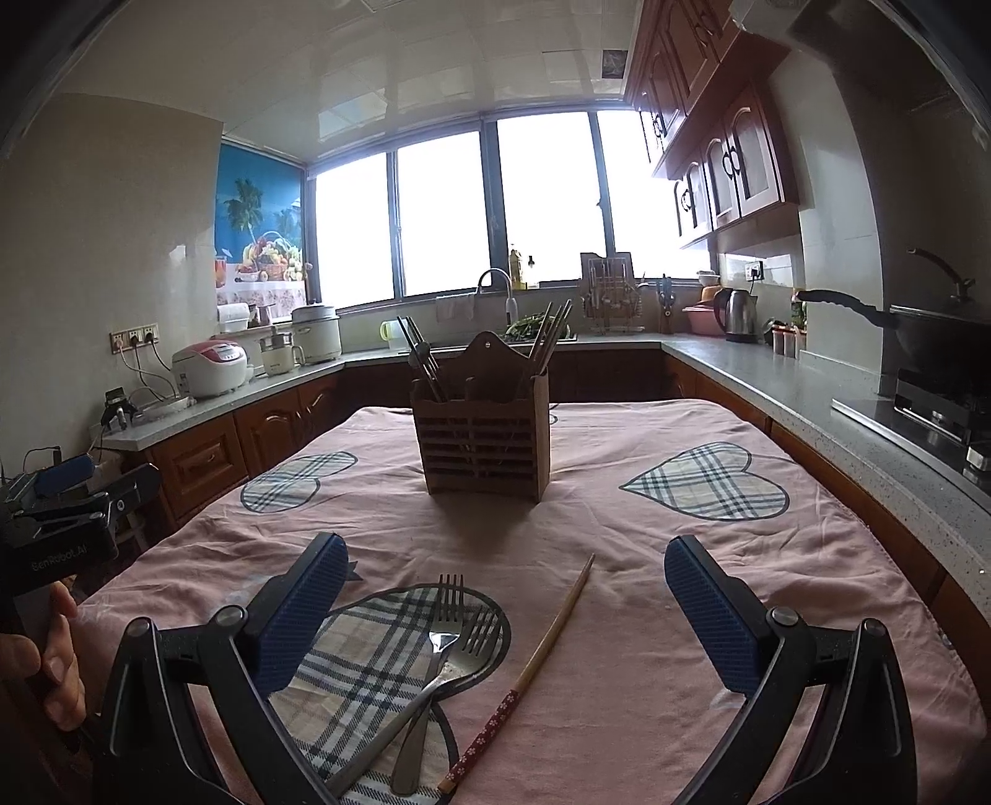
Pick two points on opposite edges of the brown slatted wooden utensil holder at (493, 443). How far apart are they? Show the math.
Real span ≈ 19.2 cm
Opposite edges: (480, 333), (480, 491)
Span in pixels = 491 - 333 = 158 px
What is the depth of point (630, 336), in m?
1.61
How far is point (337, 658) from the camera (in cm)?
21.3
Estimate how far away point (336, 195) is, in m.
2.20
